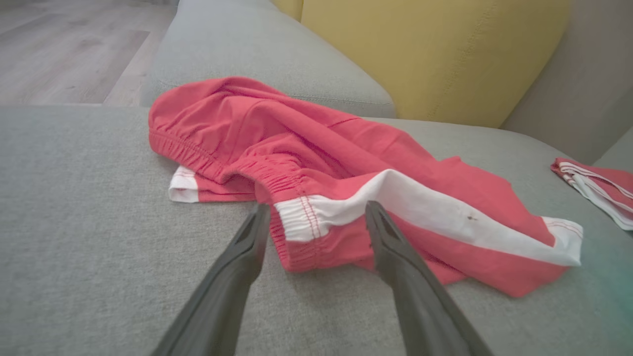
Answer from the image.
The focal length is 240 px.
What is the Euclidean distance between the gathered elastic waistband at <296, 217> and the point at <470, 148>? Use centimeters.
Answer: 33.3 cm
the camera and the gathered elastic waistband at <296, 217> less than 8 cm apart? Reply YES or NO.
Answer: NO
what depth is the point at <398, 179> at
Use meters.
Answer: 0.143 m
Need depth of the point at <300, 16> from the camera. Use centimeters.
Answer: 130.8 cm
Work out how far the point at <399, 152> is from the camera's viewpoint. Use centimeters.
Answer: 19.8 cm
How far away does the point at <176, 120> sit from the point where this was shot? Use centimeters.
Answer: 18.3 cm
